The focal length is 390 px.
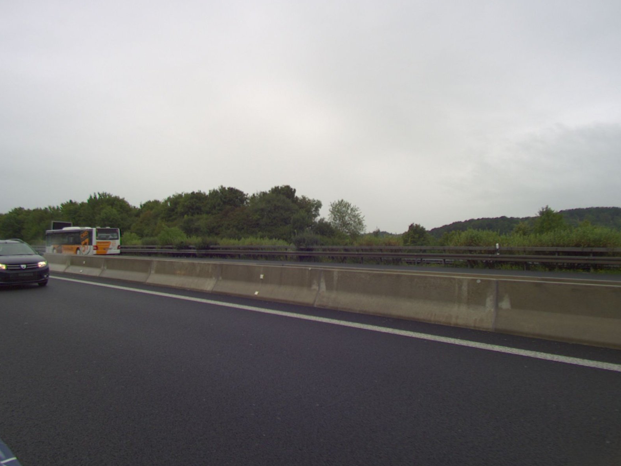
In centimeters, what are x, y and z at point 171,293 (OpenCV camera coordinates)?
(-388, 164, 1073)

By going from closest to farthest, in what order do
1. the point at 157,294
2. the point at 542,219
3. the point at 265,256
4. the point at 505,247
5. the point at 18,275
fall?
the point at 157,294, the point at 18,275, the point at 505,247, the point at 265,256, the point at 542,219

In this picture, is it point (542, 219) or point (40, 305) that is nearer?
point (40, 305)

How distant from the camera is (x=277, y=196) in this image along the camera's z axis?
73070 millimetres

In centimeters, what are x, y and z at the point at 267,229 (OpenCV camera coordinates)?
(-728, -61, 6546)

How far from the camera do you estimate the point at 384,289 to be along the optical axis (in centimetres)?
762

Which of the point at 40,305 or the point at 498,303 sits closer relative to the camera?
the point at 498,303

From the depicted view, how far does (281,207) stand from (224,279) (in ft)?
191

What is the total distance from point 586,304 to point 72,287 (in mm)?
13361

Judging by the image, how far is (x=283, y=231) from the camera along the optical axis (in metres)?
64.8

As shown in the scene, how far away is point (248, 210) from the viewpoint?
68939 mm

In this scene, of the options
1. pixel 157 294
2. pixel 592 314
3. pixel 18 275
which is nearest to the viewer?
pixel 592 314

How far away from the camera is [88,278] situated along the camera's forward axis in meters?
15.0

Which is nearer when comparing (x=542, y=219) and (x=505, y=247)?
(x=505, y=247)

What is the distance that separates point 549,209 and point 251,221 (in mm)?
42835

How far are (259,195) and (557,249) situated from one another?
63.5m

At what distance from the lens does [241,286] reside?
1000 centimetres

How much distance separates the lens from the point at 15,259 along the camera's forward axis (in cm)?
1253

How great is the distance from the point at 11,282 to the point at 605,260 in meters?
23.6

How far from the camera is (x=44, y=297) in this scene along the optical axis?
1007 cm

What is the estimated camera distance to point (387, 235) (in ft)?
84.2

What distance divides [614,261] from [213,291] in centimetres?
1750

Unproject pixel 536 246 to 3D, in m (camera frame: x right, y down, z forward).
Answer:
(11.27, 0.63, 20.31)
